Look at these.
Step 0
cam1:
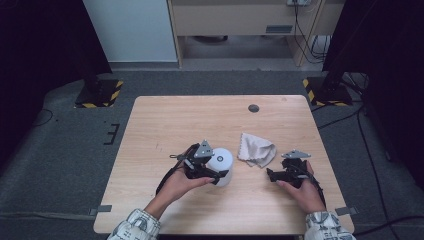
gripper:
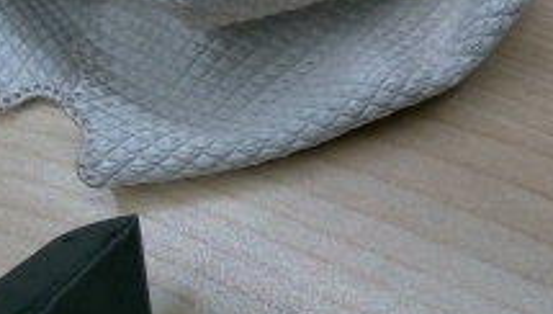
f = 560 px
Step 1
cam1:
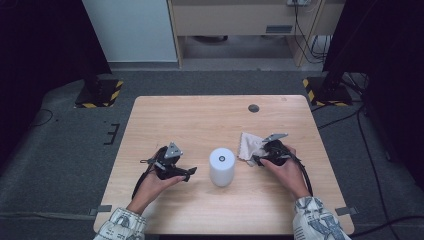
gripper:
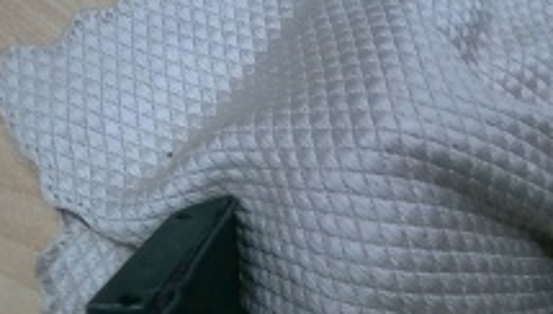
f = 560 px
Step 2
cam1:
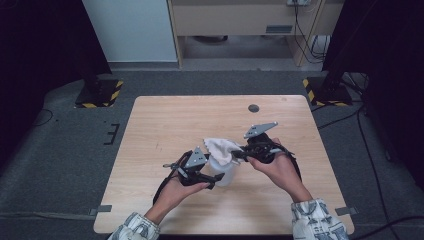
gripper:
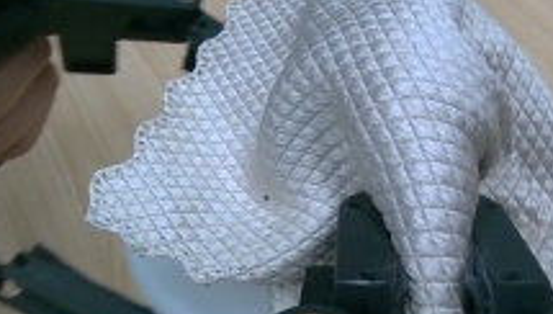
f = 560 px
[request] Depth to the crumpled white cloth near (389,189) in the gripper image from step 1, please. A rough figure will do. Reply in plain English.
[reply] The camera is 72mm from the crumpled white cloth near (389,189) in the gripper image from step 1.
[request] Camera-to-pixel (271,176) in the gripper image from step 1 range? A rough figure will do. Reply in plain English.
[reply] Estimated at 81mm.
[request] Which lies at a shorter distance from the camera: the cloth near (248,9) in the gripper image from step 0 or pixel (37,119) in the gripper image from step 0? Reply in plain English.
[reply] The cloth near (248,9) in the gripper image from step 0 is nearer the lens.
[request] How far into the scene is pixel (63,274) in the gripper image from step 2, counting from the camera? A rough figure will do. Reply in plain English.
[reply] About 143mm.
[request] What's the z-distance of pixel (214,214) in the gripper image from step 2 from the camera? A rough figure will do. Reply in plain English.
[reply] I'd estimate 125mm.
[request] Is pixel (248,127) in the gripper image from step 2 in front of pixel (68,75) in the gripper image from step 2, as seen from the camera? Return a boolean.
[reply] True
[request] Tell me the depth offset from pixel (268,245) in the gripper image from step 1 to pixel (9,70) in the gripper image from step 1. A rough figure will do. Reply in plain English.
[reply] Approximately 38mm.
